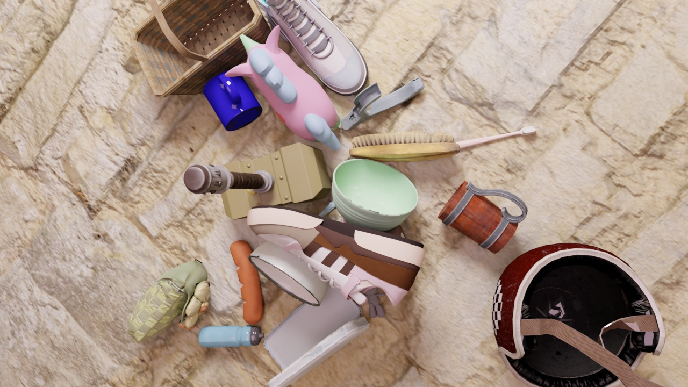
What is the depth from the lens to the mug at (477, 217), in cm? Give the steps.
Edge pixels: (452, 194), (514, 232)
Physical span across the view ≈ 12.2 cm
Apparent span = sqrt((514 - 452)^2 + (232 - 194)^2) = 73 px
Focal length ≈ 490 px
Distance from the camera = focal length * physical span / apparent span = 490 * 12.2 / 73 = 81.9 cm
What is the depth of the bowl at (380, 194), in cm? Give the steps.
Edge pixels: (332, 195), (418, 195)
Physical span across the view ≈ 14.9 cm
Apparent span = 418 - 332 = 86 px
Distance from the camera = focal length * physical span / apparent span = 490 * 14.9 / 86 = 84.9 cm
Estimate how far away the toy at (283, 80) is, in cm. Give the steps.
Edge pixels: (240, 36), (338, 120)
Physical span across the view ≈ 22.2 cm
Apparent span = sqrt((338 - 240)^2 + (120 - 36)^2) = 129 px
Distance from the camera = focal length * physical span / apparent span = 490 * 22.2 / 129 = 84.3 cm
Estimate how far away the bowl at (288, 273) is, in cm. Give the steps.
Edge pixels: (255, 248), (323, 299)
Physical span across the view ≈ 15.1 cm
Apparent span = sqrt((323 - 255)^2 + (299 - 248)^2) = 85 px
Distance from the camera = focal length * physical span / apparent span = 490 * 15.1 / 85 = 87.0 cm
